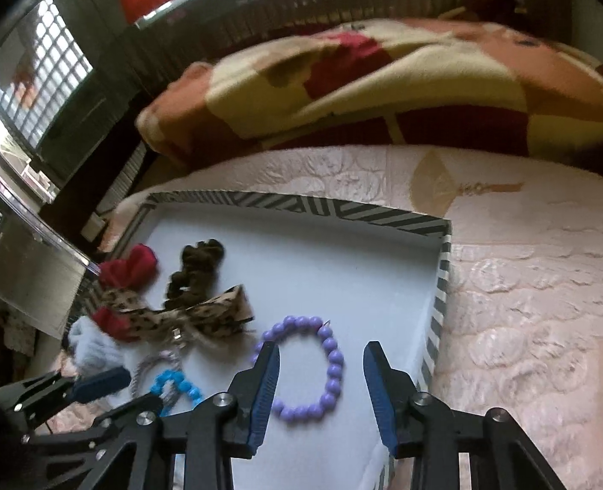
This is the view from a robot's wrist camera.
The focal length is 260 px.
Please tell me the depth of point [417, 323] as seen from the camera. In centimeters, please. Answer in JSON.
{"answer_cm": 14.9}
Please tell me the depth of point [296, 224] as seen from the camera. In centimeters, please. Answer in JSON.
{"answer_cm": 21.9}
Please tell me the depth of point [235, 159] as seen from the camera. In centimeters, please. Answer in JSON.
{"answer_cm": 26.8}
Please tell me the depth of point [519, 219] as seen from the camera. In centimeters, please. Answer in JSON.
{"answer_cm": 16.3}
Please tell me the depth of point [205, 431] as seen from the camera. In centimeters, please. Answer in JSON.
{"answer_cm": 5.7}
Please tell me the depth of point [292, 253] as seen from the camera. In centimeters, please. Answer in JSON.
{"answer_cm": 20.6}
